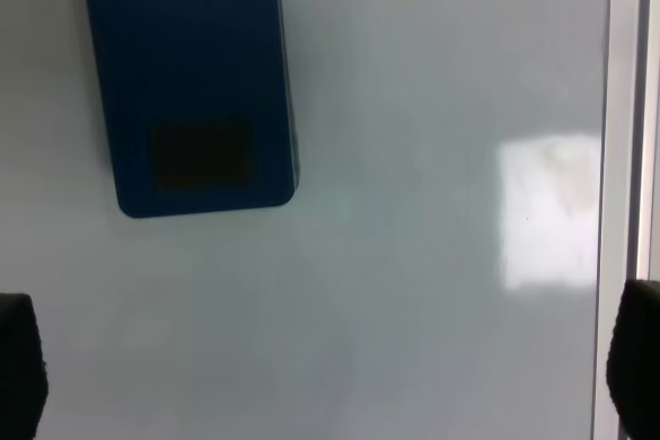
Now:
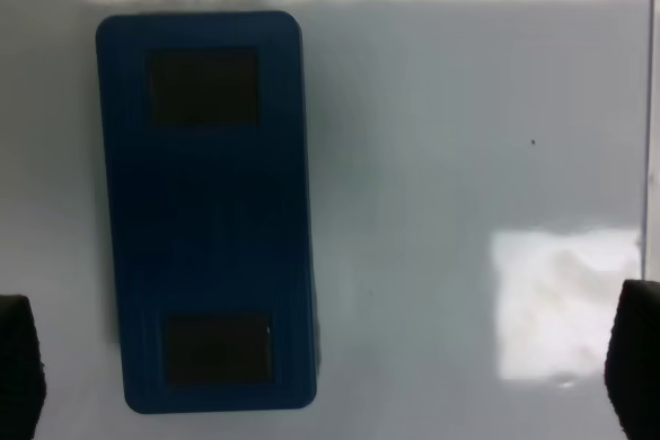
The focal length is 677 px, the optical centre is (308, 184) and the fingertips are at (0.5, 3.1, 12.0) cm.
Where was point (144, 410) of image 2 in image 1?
[137, 213]
